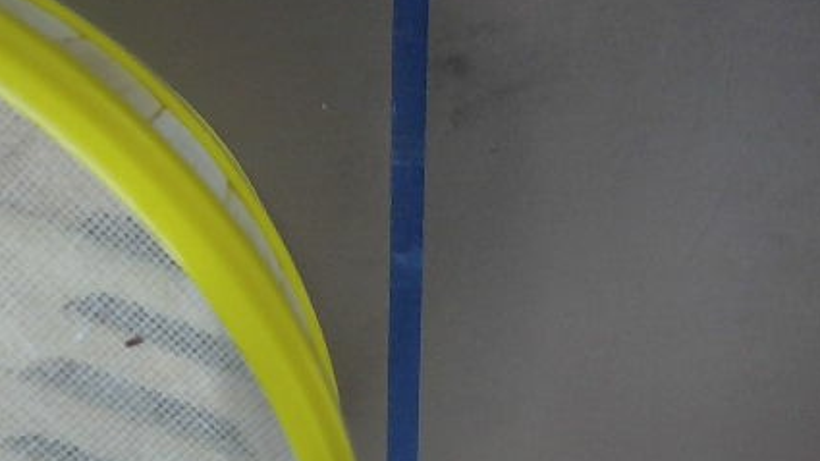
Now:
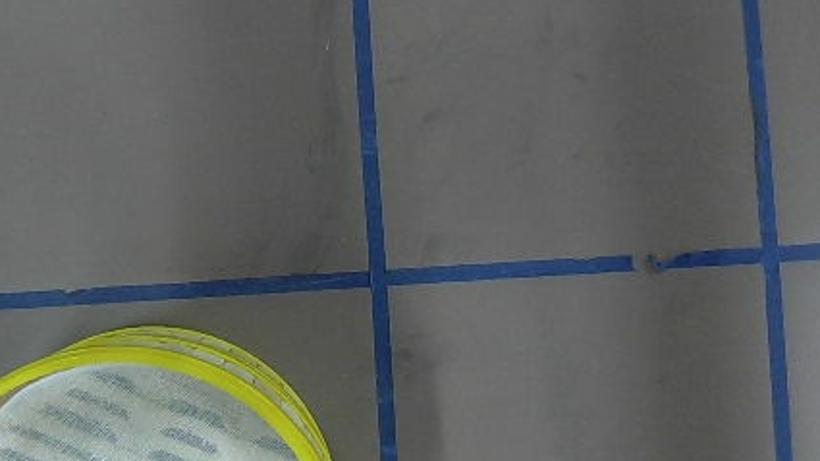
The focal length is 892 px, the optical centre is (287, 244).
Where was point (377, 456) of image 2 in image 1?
[383, 269]
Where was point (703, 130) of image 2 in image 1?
out of view
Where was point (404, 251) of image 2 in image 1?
out of view
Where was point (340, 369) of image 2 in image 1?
[318, 93]
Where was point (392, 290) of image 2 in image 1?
out of view
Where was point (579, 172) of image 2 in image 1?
out of view
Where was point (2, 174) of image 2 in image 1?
out of view
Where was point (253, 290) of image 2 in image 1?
out of view
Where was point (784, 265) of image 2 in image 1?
out of view
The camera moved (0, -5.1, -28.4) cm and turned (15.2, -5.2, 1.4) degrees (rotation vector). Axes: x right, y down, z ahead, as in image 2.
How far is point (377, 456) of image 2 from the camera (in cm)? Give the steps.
In image 1: (383, 269)
Lens distortion: small
Corrected for the turn = (383, 269) rotated by (-15.2, 5.2, -1.4) degrees = (476, 512)
Disparity in x = 476 - 377 = 99 px
Pixels from centre = 476 - 287 = 189 px
Depth = (focal length * move right - pixels from centre * move ahead) / disparity = (892 * 0 - 189 * (-28.4)) / 99 = (0 - (-5367.6)) / 99 = 5367.6 / 99 = 54.2 cm
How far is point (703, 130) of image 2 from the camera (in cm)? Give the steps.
In image 1: out of view, so can't triangulate
Depth by eye ~ 54.3 cm
